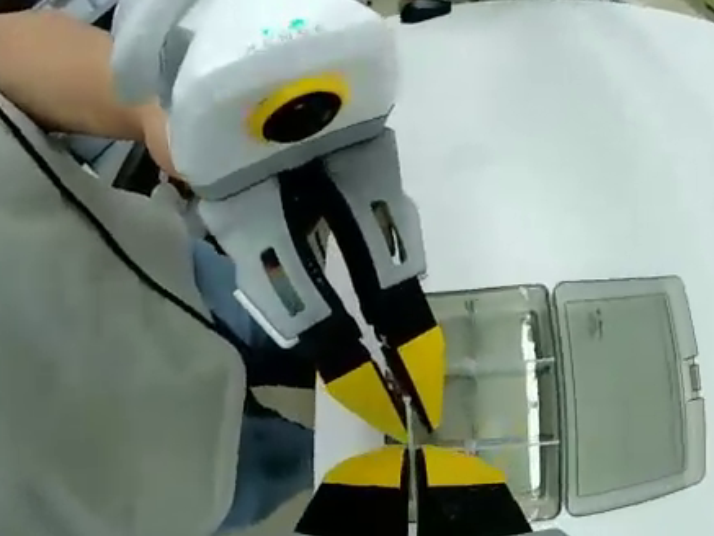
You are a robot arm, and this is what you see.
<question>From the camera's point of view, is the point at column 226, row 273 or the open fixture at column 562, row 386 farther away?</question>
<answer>The point at column 226, row 273</answer>
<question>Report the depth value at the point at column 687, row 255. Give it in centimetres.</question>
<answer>20.5 cm</answer>
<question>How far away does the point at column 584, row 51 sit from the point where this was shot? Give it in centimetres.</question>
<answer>35.7 cm</answer>
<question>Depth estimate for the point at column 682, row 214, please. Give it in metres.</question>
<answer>0.220 m</answer>
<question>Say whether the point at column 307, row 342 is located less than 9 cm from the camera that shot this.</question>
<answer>No</answer>
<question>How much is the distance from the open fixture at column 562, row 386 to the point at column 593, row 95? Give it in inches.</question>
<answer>14.3 in</answer>
